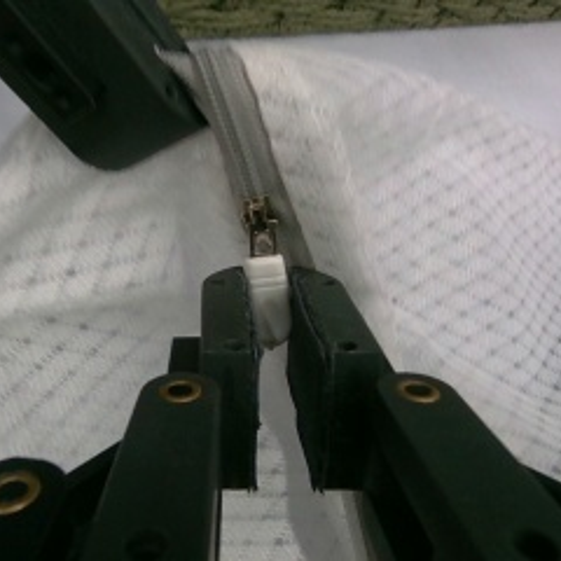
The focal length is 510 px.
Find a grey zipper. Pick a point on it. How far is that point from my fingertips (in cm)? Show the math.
Where the fingertips would meet: at (263, 309), depth ≈ 11.2 cm
Grey zipper: at (211, 68), depth ≈ 8.8 cm
Ahead = object depth − fingertip depth = 8.8 − 11.2 = -2.4 cm
Right of the fingertips ≈ -1.1 cm
Down from the fingertips ≈ -4.3 cm
Distance = √(ahead² + right² + down²) = √((-2.4)² + (-1.1)² + (-4.3)²) = 5.0 cm
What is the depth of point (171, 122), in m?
0.087
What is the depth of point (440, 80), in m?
0.237
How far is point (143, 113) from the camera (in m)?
0.085
